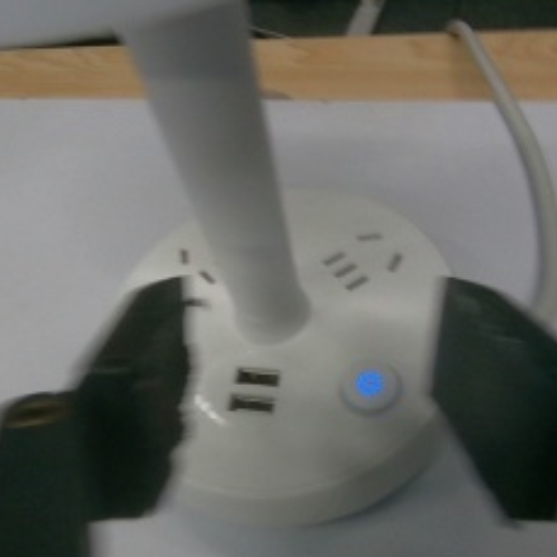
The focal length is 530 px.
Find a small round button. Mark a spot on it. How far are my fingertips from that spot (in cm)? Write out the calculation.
Where the fingertips would meet: pixel (301, 322), depth ≈ 11.2 cm
Small round button: pixel (373, 383), depth ≈ 14.8 cm
Ahead = object depth − fingertip depth = 14.8 − 11.2 = 3.6 cm
Right of the fingertips ≈ 2.3 cm
Down from the fingertips ≈ 1.9 cm
Straight-line distance = √(ahead² + right² + down²) = √(3.6² + 2.3² + 1.9²) = 4.7 cm
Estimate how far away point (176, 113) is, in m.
0.101
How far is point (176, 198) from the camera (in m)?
0.258
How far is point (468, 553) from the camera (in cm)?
14.5
